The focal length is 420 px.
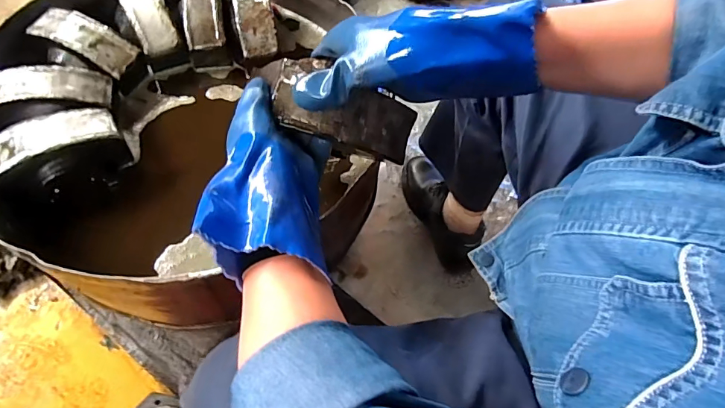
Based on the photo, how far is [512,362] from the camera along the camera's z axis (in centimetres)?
37.2

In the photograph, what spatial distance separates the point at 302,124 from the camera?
39.6 centimetres

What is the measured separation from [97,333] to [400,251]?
2.064ft

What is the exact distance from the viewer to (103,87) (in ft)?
1.936

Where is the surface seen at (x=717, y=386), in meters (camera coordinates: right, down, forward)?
(0.144, 0.075, 0.179)

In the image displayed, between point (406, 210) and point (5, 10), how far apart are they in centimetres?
132.1

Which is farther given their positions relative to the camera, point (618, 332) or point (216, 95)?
point (216, 95)

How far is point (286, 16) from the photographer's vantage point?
0.774 meters

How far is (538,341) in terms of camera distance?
0.286 meters

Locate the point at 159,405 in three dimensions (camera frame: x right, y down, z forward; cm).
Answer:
(-37.0, 36.6, 74.3)

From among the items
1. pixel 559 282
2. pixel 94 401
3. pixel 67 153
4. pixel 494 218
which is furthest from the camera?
pixel 494 218

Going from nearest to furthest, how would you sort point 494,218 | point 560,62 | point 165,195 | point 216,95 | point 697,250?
point 697,250
point 560,62
point 165,195
point 216,95
point 494,218

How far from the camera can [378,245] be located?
3.003 ft

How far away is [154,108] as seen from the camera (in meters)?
0.641

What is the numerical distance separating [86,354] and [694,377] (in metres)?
0.926

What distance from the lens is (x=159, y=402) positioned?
74.7 centimetres

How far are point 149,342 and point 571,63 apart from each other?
0.816 m

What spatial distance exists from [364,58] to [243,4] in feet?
1.344

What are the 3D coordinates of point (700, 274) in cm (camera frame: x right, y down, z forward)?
(15.3, 3.2, 19.9)

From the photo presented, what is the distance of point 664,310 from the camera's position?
0.696 feet

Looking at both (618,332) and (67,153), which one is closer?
(618,332)

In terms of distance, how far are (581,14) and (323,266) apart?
0.936 ft

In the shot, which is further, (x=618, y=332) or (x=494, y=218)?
(x=494, y=218)
